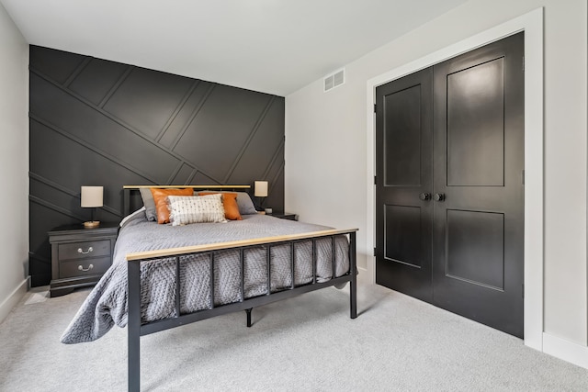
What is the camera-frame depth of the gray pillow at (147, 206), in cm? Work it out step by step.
Edges: (144, 188), (153, 221)
Actual size parallel to the image plane ≈ 36.2 cm
Size in the image = √((153 − 144)² + (221 − 188)²) = 34 px
Focal length ≈ 290 px
Distance from the camera = focal length × actual size / size in the image = 290 × 36.2 / 34 = 308.8 cm
